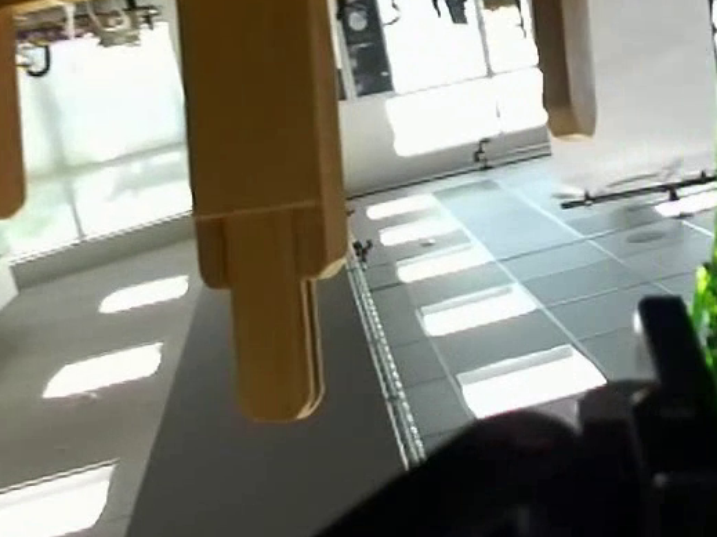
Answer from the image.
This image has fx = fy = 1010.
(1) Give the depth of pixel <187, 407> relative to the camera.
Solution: 507.4 centimetres
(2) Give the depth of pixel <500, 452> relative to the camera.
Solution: 11.5 centimetres
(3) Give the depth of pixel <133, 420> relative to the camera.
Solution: 505.8 centimetres
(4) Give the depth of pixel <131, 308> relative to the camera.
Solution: 676.8 centimetres
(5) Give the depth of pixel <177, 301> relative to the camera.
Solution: 668.8 centimetres
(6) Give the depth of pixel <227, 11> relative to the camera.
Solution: 77.5 centimetres
